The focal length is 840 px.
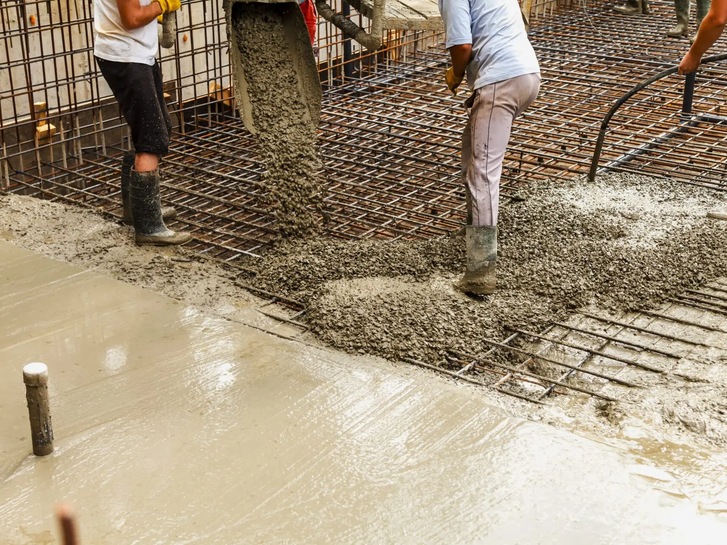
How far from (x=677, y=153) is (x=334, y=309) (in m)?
3.22

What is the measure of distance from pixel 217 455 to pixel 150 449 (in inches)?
8.4

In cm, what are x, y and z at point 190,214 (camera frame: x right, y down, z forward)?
(-96, -32, 469)

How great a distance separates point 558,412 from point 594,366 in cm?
39

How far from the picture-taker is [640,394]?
2.86 meters

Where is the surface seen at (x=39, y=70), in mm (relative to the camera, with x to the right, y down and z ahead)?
(-2213, -1382, 5757)

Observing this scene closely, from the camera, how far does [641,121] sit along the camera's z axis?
6266 millimetres

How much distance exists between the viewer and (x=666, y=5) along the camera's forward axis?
10069 millimetres

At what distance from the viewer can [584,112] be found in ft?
20.8

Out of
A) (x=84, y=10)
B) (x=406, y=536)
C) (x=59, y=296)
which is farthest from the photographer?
(x=84, y=10)

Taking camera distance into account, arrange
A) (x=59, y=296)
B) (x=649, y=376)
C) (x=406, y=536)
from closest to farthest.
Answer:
1. (x=406, y=536)
2. (x=649, y=376)
3. (x=59, y=296)

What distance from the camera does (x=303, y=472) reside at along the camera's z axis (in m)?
2.47

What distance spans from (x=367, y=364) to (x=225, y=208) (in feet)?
6.67

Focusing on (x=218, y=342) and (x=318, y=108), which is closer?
(x=218, y=342)

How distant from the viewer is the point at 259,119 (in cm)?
408

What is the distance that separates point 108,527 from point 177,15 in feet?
16.2

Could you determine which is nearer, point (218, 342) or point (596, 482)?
point (596, 482)

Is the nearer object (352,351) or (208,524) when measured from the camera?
(208,524)

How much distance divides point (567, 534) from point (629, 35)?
7.47 m

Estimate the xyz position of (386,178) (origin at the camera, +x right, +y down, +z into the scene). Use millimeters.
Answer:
(139, -567, 5090)

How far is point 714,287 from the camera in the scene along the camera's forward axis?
3.67 meters

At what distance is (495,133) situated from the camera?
3.49 m

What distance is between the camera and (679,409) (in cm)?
275
